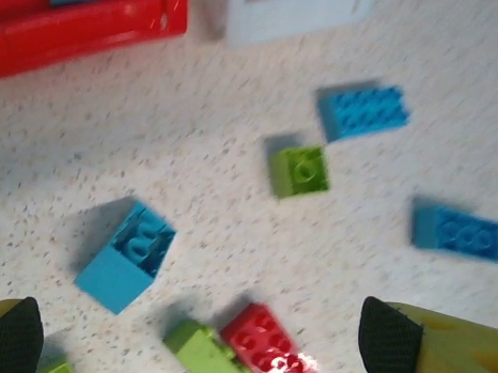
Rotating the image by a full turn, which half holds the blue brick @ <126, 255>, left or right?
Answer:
Left
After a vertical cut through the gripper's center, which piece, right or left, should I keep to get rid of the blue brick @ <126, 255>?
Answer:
Right
